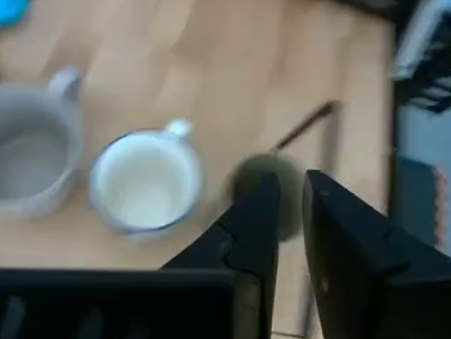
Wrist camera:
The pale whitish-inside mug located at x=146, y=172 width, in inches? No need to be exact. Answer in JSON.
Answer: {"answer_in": 3}
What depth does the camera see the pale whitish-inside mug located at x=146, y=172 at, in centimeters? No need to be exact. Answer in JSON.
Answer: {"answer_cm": 35}
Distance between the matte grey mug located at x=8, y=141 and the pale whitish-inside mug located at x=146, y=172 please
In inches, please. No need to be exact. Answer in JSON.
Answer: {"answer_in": 6}
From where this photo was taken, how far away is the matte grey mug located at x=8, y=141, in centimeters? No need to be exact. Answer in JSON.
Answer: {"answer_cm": 39}
